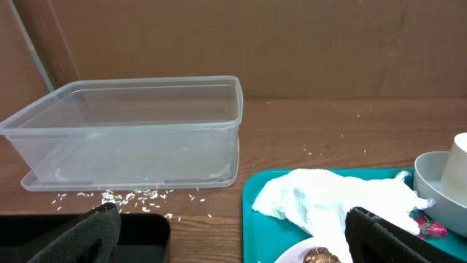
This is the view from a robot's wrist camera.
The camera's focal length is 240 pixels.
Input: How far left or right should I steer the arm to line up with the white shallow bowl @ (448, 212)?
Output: 229 mm right
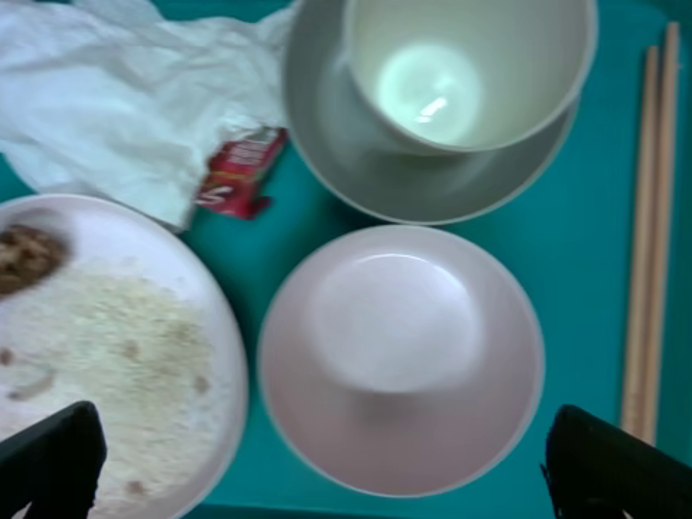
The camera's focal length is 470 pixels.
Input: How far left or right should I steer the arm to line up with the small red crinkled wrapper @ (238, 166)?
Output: 42 mm left
